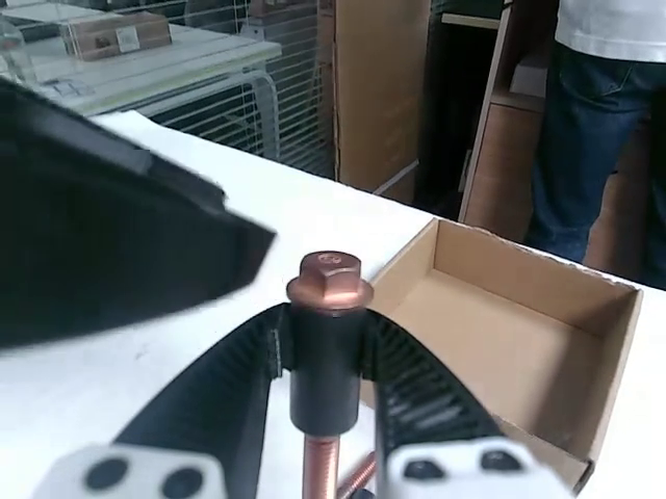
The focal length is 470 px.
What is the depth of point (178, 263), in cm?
9.9
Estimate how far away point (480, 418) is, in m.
0.088
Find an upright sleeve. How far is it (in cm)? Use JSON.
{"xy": [324, 400], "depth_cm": 12.9}
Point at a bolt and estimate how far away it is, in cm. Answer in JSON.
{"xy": [330, 286], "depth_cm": 11.6}
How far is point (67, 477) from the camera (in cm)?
7.1
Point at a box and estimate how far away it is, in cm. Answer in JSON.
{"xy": [534, 272], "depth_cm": 36.4}
